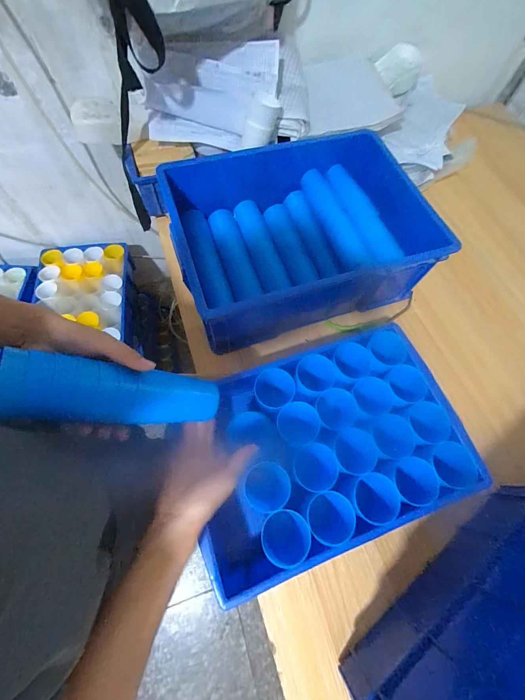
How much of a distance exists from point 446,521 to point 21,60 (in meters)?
1.158

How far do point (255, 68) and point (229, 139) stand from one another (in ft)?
0.419

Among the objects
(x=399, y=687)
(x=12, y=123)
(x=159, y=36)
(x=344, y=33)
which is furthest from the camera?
(x=344, y=33)

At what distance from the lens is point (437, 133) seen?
2.645 ft

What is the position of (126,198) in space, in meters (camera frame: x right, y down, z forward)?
(-0.399, -0.448, 0.861)

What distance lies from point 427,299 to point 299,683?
68.8 cm

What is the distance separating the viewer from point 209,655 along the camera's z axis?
0.996 m

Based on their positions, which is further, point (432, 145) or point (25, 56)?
point (432, 145)

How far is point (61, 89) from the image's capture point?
630 millimetres

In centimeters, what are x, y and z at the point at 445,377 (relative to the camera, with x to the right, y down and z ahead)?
(37.0, 5.4, 61.3)

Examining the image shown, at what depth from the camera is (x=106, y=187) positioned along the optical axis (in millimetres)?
817

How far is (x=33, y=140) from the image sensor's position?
27.19 inches

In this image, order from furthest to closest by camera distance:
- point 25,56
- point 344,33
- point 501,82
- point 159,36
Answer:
point 501,82 > point 344,33 > point 25,56 > point 159,36

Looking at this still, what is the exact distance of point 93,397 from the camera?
290 mm

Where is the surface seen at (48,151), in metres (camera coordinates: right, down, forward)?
(-0.525, -0.490, 0.713)

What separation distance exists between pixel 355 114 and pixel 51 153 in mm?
789

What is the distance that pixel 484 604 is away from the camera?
1.211ft

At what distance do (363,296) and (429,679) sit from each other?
52.3 cm

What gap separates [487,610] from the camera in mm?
362

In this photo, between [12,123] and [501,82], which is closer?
[12,123]

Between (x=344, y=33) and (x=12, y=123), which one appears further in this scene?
(x=344, y=33)

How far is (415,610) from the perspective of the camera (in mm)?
431

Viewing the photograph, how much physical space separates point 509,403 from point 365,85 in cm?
86.6
